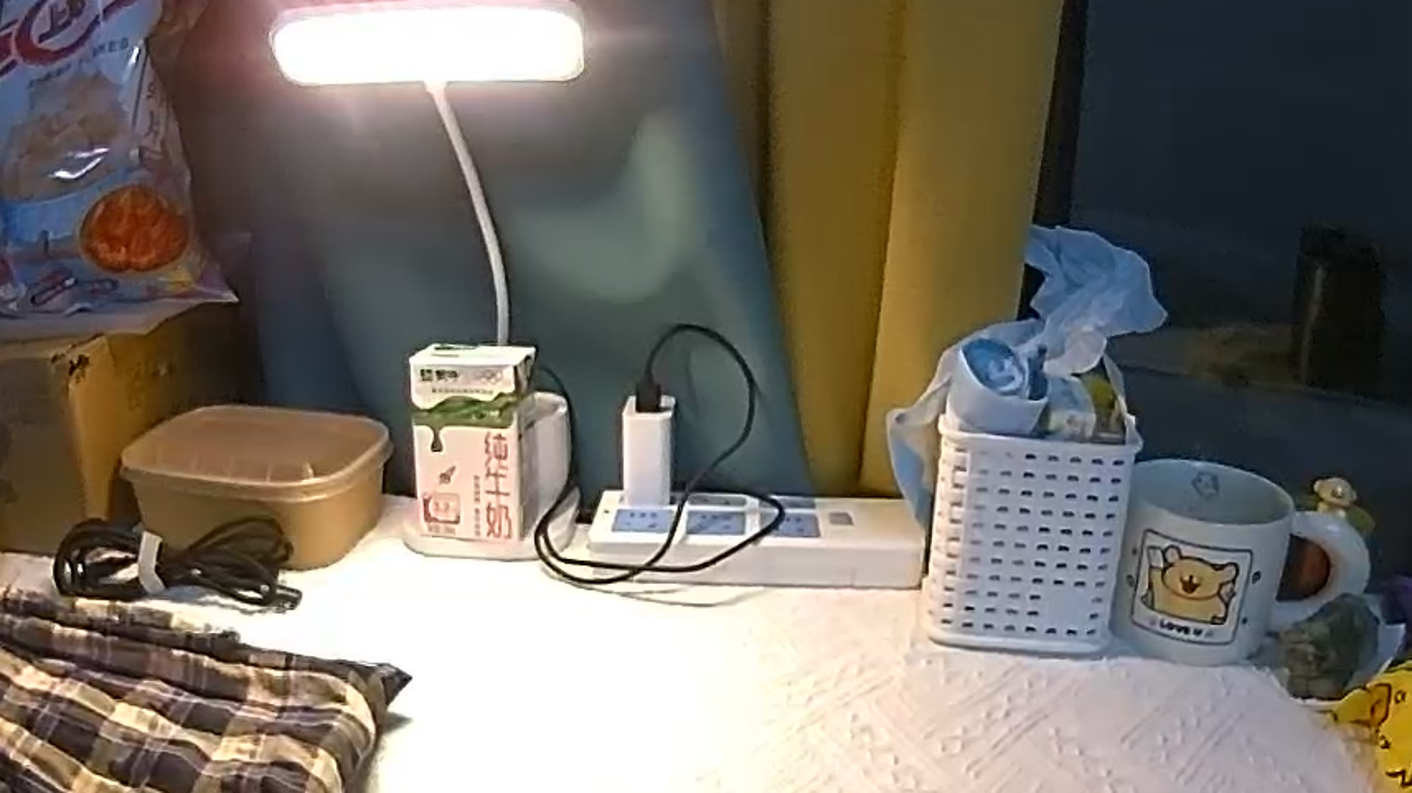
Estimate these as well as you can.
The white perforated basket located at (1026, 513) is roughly 93 millimetres across.
